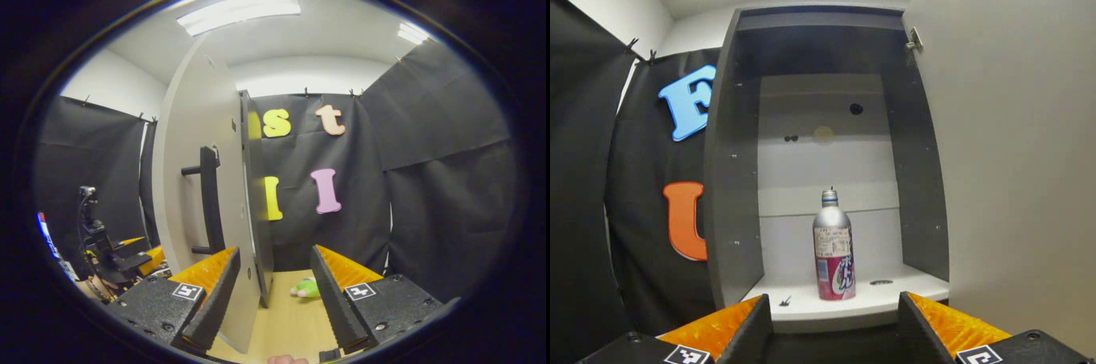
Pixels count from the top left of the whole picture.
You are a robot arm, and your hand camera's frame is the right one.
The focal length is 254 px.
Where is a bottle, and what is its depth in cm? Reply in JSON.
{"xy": [833, 249], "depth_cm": 36.7}
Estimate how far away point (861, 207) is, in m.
0.614
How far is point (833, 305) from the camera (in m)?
0.344
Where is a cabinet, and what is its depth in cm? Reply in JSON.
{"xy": [732, 183], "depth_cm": 39.7}
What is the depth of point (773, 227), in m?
0.579
